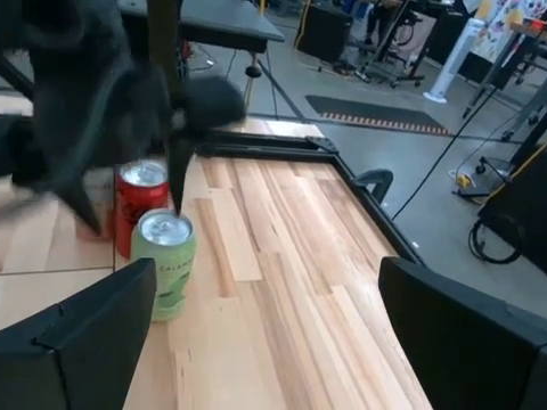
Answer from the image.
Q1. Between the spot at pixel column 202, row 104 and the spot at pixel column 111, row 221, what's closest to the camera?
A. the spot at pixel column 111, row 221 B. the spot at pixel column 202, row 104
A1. B. the spot at pixel column 202, row 104

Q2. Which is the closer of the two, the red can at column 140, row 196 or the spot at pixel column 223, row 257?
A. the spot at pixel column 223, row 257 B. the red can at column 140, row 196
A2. B. the red can at column 140, row 196

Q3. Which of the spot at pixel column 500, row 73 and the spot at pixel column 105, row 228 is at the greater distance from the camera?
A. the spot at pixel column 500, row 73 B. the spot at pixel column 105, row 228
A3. A. the spot at pixel column 500, row 73

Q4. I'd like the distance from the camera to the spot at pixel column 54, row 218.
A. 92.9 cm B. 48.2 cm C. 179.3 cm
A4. B. 48.2 cm

